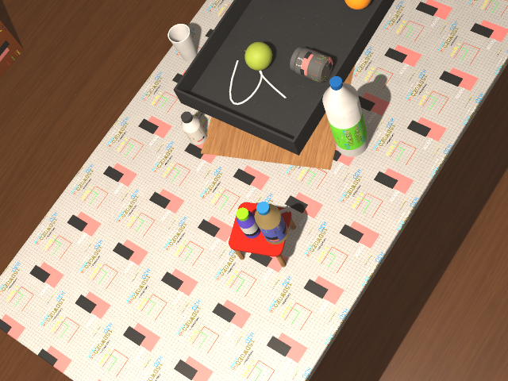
* **nearer item, the bottle seen at column 271, row 223 vs pixel column 198, row 0:** The bottle seen at column 271, row 223.
* **camera depth of the jar seen at column 311, row 64:** 2.47 metres.
* **pixel column 360, row 124 depth estimate:** 2.29 metres.
* **measured distance pixel column 297, row 4 to the jar seen at column 311, row 64:** 0.28 metres.
* **pixel column 370, row 357 depth estimate:** 2.80 metres.
* **pixel column 302, row 39 observed depth:** 2.60 metres.
